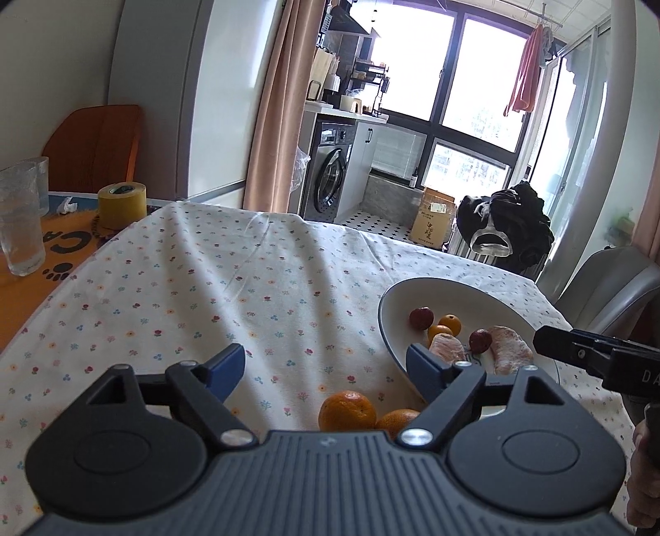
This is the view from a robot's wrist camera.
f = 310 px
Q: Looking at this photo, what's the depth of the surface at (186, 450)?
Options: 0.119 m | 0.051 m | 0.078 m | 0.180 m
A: 0.051 m
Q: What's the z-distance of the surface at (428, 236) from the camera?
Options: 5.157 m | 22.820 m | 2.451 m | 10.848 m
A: 2.451 m
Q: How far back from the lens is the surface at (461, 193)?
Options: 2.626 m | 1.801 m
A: 2.626 m
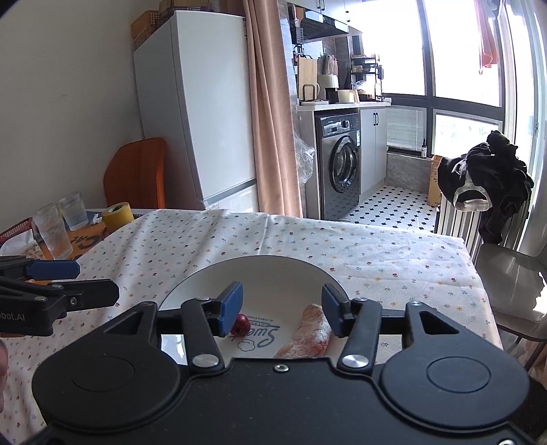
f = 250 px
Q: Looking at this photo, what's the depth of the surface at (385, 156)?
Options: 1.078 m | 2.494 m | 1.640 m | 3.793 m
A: 2.494 m
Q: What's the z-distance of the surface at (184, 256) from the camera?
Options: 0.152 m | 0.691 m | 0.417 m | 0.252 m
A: 0.417 m
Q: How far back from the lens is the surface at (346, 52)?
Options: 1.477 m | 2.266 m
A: 2.266 m
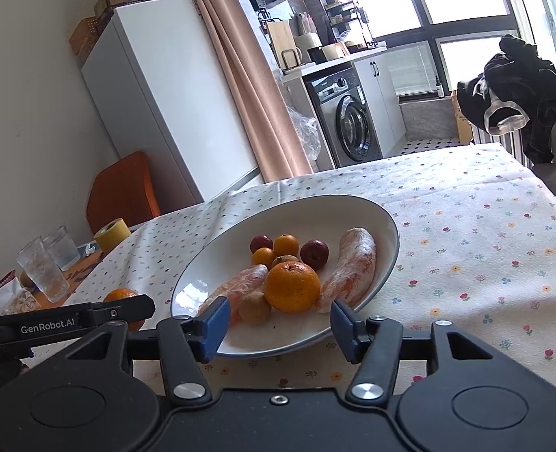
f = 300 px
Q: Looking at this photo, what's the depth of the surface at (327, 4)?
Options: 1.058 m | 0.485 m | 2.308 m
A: 2.308 m
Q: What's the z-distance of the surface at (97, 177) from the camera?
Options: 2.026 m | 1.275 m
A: 1.275 m
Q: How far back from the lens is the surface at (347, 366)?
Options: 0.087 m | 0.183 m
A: 0.183 m
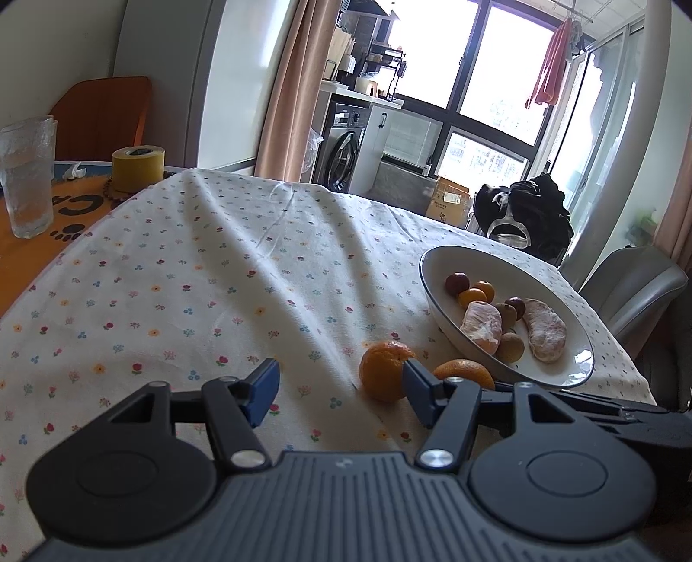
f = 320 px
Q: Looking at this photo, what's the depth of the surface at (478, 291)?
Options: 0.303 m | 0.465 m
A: 0.303 m
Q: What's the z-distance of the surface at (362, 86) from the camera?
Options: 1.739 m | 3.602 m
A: 1.739 m
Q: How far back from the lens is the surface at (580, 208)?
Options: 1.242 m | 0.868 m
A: 1.242 m
